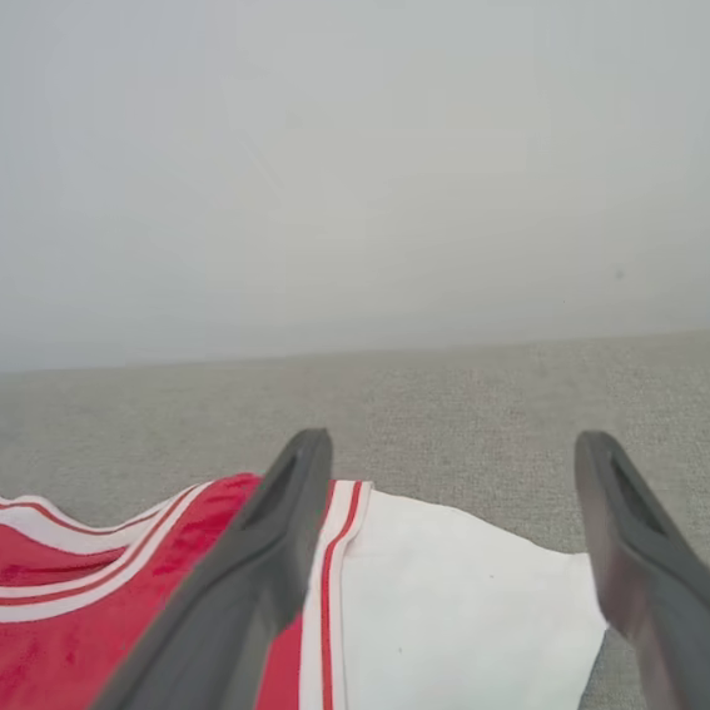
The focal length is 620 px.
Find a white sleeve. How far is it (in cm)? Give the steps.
Position in the image: (471, 616)
Edge pixels: (342, 641), (601, 639)
Size in the image = √((601 - 342)² + (641 - 639)²) = 259 px
Actual size ≈ 9.8 cm
Depth = focal length · actual size / size in the image = 620 · 9.8 / 259 = 23.5 cm
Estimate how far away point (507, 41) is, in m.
0.48
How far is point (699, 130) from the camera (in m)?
0.52
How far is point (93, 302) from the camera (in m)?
0.61
